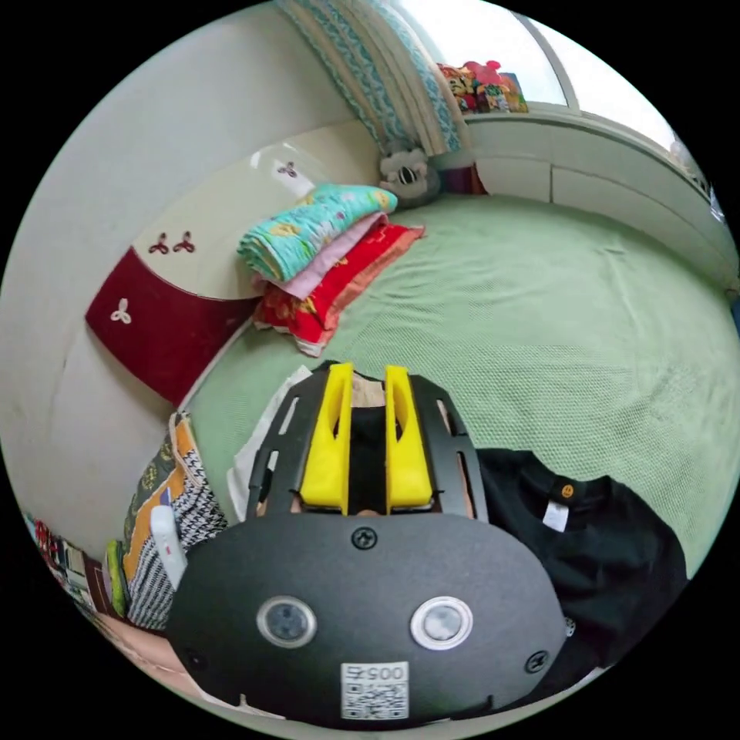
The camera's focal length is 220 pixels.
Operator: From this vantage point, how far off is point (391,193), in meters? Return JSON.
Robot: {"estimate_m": 0.652}
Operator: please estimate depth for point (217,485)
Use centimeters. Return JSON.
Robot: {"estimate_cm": 46.0}
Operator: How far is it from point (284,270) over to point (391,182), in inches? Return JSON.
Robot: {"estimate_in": 32.8}
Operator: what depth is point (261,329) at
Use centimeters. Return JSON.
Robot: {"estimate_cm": 76.3}
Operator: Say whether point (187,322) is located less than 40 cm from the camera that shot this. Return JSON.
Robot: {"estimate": false}
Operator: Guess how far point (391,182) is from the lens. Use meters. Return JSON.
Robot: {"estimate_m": 0.842}
